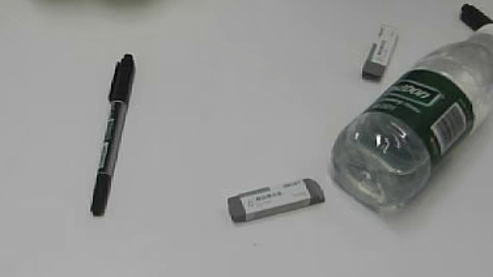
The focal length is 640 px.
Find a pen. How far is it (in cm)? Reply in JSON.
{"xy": [111, 133], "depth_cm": 44.1}
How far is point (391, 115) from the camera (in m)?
0.386
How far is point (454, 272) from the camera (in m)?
0.396
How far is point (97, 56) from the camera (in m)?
0.497
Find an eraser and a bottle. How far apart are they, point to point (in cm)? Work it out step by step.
Eraser: at (275, 200), depth ≈ 41.2 cm
Bottle: at (416, 115), depth ≈ 38.1 cm
Difference in the image plane ≈ 9.6 cm
Depth difference = 41.2 − 38.1 = 3.1 cm
Straight-line distance = √(difference in the image plane² + depth difference²) = √(9.6² + 3.1²) = 10.1 cm
